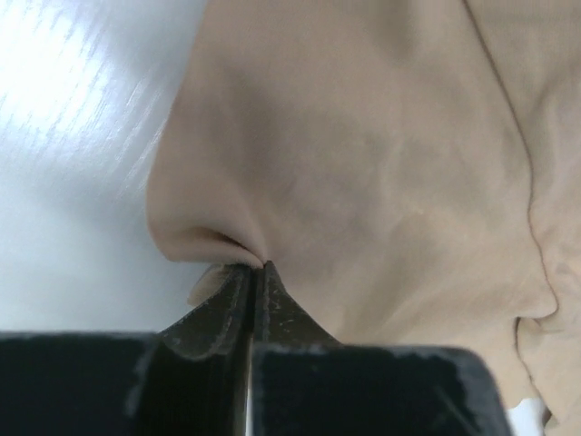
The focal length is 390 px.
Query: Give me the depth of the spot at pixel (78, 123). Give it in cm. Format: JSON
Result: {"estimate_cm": 10.8}
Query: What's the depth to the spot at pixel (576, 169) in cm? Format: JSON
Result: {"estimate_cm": 15.7}
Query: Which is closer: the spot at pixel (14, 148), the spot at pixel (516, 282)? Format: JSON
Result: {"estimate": "spot at pixel (14, 148)"}
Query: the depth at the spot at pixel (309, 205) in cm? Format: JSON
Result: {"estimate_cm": 14.2}
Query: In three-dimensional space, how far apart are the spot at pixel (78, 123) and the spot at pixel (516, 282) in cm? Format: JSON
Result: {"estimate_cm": 19.2}
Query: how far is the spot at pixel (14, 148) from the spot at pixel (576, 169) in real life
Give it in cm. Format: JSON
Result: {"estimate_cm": 19.7}
